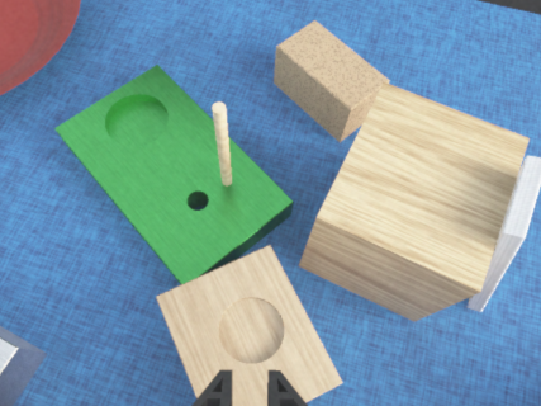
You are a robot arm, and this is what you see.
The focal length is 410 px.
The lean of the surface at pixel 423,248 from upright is 90 deg.
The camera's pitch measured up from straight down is 26 deg.
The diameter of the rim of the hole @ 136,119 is 4.2cm.
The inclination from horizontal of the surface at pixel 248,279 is 0 deg.
